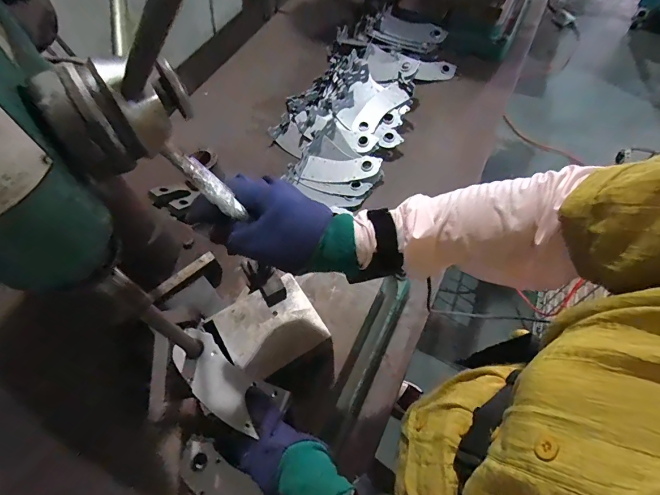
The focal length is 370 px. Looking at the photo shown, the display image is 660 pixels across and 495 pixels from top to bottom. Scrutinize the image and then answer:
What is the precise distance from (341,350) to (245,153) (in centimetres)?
53.0

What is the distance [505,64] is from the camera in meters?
1.067

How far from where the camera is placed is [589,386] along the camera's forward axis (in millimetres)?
210

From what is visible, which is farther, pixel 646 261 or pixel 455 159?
pixel 455 159

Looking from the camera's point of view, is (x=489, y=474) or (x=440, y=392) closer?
(x=489, y=474)

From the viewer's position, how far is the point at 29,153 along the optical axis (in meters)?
0.192

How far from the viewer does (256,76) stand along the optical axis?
3.326 ft

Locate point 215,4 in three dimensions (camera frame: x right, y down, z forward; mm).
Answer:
(-449, -956, 1439)

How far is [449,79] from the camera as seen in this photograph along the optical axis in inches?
39.39

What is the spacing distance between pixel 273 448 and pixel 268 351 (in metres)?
0.125

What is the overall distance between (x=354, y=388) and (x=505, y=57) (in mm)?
996

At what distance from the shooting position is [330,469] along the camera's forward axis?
39.2 cm

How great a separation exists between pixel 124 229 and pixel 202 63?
4.611 ft

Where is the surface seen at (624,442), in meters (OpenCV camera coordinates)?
(0.148, 0.098, 0.183)

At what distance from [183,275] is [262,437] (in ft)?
0.975

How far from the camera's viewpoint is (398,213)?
14.15 inches

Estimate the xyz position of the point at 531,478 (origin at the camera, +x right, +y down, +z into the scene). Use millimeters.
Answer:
(114, 130, 207)

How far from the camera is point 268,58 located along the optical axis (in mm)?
1029

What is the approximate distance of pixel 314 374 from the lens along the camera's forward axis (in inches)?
20.42

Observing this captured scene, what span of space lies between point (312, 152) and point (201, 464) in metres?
0.624

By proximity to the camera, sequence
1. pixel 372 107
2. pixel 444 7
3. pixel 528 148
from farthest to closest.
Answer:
pixel 528 148
pixel 444 7
pixel 372 107

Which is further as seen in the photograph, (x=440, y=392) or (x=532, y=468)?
(x=440, y=392)

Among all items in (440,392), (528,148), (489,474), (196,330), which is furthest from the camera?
(528,148)
